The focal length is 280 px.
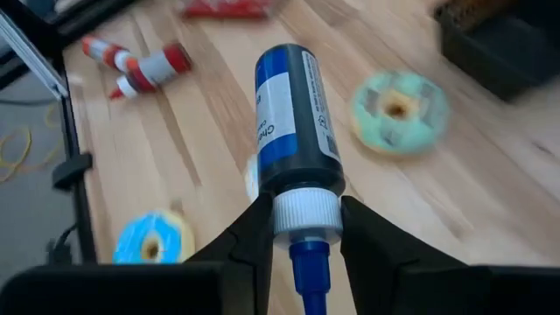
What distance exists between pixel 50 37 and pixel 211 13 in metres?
0.299

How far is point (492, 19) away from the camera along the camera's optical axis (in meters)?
0.285

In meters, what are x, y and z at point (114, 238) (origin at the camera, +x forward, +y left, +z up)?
(0.316, 0.187, -0.089)

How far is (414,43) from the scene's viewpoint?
30.4 centimetres

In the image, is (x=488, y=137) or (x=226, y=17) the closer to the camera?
(x=488, y=137)

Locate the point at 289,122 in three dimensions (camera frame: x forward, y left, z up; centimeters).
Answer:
(11.3, -0.3, 1.5)

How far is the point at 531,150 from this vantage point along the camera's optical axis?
235 millimetres

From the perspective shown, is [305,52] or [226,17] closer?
[305,52]

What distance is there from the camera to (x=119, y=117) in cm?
38.9

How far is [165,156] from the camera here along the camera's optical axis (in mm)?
340

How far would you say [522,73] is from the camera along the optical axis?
0.690ft

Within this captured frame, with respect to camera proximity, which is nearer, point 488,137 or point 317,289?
point 317,289

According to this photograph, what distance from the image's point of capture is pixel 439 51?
0.292m

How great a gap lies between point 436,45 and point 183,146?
302mm

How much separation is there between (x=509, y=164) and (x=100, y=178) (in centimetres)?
43.7

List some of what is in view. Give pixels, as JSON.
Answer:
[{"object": "red packet", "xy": [229, 9]}]

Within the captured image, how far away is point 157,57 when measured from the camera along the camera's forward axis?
361 millimetres

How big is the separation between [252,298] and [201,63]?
1.220 ft
